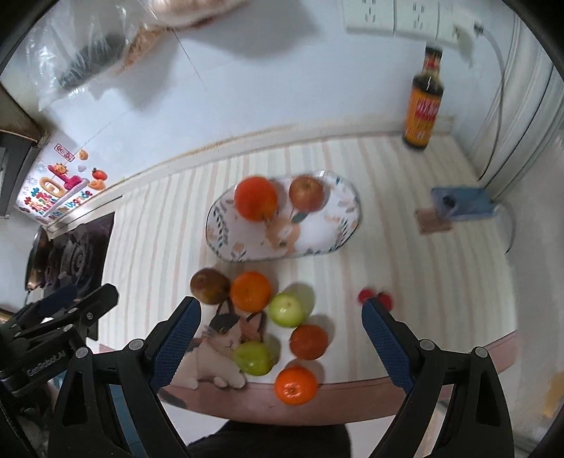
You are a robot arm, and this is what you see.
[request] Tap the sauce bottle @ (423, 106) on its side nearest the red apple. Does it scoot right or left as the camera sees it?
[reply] right
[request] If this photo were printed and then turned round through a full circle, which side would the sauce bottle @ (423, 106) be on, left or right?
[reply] right
